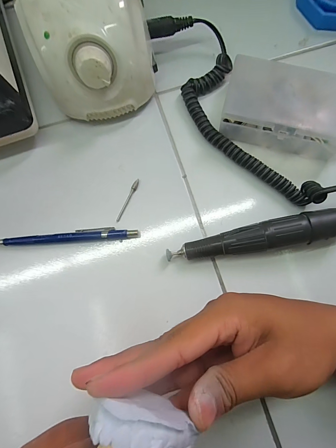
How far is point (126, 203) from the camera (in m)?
0.242
